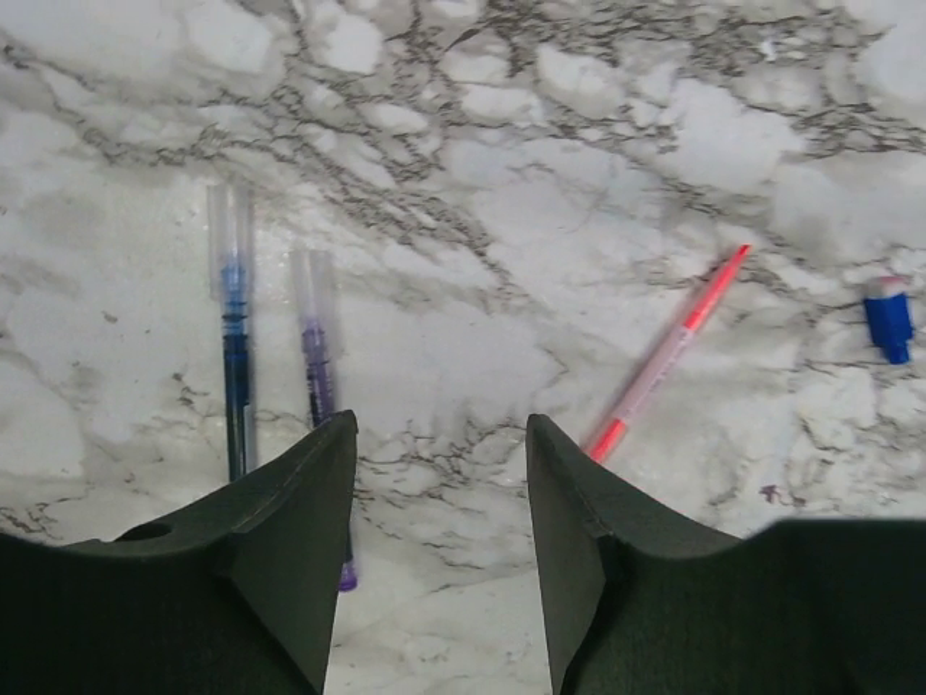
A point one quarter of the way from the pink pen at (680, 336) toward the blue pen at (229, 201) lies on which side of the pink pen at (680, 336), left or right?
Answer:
Left
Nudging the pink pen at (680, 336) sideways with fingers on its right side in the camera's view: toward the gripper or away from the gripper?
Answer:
Toward the gripper
